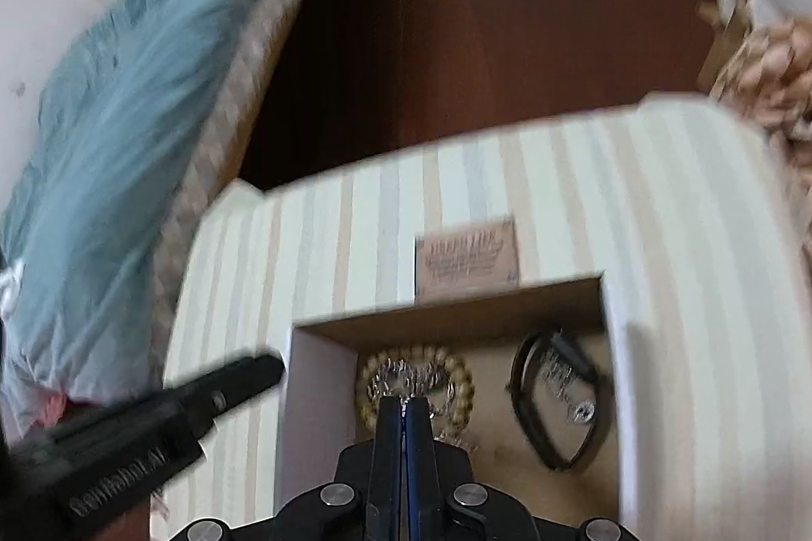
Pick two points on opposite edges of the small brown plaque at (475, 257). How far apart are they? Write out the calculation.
Real size: about 7.4 cm
Edge pixels: (415, 267), (518, 251)
Size in pixels = sqrt((518 - 415)^2 + (267 - 251)^2) = 104 px
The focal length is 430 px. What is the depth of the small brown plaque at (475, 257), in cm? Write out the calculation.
Distance = focal length * real size / size in pixels = 430 * 7.4 / 104 = 30.6 cm
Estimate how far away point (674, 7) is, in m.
0.75
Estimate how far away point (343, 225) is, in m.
0.35
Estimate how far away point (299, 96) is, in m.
1.31
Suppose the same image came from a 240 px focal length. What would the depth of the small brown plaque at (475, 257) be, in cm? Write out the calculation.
Distance = focal length * real size / size in pixels = 240 * 7.4 / 104 = 17.1 cm
